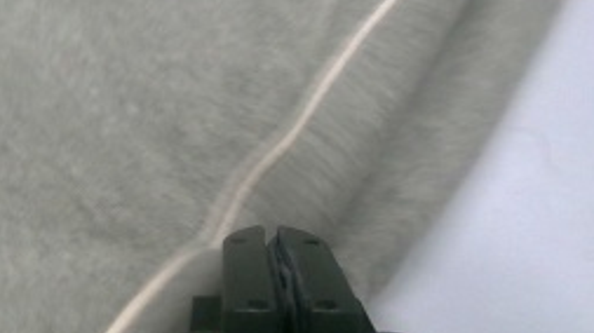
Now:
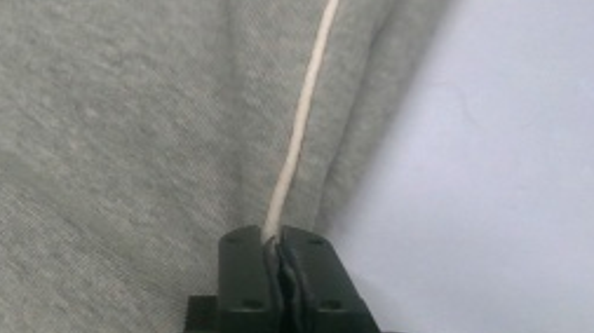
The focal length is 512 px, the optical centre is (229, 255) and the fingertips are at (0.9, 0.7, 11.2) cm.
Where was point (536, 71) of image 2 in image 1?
out of view
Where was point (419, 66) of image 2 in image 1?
[505, 110]
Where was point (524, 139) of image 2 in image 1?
out of view
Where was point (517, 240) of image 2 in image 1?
out of view
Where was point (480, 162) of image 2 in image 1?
[561, 211]
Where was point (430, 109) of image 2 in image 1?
[513, 153]
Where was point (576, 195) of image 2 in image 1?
out of view
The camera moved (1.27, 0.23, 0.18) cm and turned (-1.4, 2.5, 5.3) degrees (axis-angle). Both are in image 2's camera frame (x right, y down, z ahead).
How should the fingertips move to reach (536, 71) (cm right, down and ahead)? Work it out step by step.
In image 1: out of view, so can't triangulate
Estimated depth ≈ 14.6 cm
Right of the camera ≈ 8.9 cm
Down from the camera ≈ -5.3 cm
From the fingertips = (right, down, depth) − fingertips = (8.9, -5.3, 14.6) − (0.9, 0.7, 11.2) = (8.0, -6.0, 3.4) cm
Would closing now pinch that exact spot? no
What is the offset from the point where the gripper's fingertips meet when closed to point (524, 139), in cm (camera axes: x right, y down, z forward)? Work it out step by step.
In image 1: out of view, so can't triangulate
Estimated depth ≈ 13.7 cm
Right of the camera = (x − centre x) × depth / focal length = (524 − 229) × 13.7 / 512 = 7.9 cm
Down from the camera = (y − centre y) × depth / focal length = (139 − 255) × 13.7 / 512 = -3.1 cm
From the fingertips = (right, down, depth) − fingertips = (7.9, -3.1, 13.7) − (0.9, 0.7, 11.2) = (7.0, -3.8, 2.5) cm
Would closing now pinch that exact spot? no
